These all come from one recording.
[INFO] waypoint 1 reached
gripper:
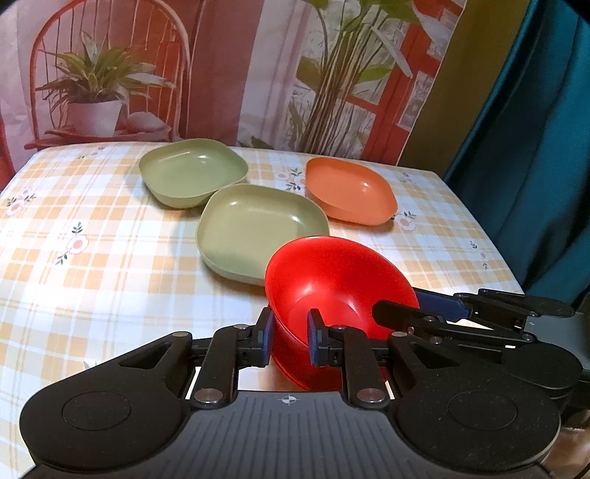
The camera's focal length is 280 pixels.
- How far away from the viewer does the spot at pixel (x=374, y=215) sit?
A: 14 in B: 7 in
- A: 14 in
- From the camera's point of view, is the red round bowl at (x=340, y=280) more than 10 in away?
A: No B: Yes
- A: No
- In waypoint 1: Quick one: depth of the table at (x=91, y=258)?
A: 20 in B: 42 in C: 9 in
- C: 9 in
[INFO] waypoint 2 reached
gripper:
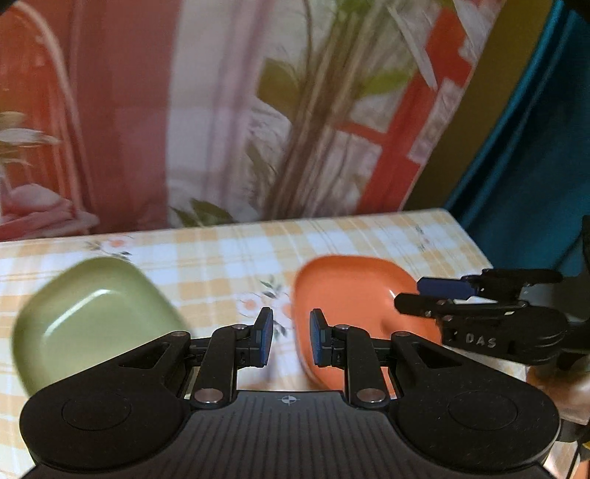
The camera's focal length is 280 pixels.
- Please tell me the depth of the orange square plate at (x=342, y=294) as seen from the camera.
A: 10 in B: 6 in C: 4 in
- A: 10 in
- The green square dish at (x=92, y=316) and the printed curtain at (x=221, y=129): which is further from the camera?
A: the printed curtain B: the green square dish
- A: the printed curtain
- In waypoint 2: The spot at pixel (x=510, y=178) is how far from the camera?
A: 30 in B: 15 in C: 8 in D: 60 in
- B: 15 in
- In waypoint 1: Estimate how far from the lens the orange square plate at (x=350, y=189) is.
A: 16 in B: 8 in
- A: 16 in
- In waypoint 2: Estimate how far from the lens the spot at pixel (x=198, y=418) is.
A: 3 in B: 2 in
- B: 2 in
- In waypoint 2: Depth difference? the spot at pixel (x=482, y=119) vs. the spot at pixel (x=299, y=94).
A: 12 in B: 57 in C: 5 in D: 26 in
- C: 5 in
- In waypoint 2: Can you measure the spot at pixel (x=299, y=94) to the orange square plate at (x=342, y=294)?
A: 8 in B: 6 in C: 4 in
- A: 8 in
